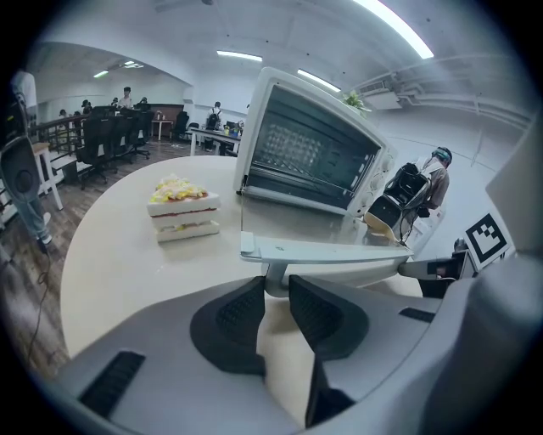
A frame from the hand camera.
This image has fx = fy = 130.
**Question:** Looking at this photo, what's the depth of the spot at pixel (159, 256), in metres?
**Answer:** ~0.121 m.

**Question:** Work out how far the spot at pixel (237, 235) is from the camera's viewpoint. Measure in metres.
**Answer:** ~0.196 m.

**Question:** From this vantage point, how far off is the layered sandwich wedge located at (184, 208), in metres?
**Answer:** ~0.134 m.

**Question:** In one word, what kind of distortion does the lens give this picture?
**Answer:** Fisheye

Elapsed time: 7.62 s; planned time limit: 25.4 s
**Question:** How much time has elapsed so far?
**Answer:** The elapsed time is 7.62 s.

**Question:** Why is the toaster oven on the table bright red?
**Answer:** The toaster oven isn't red; its casing is white or pale grey.

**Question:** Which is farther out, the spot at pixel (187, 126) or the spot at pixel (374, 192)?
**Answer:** The spot at pixel (187, 126).

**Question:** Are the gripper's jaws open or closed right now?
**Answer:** The gripper is open, with a gap between its two black-padded fingers.

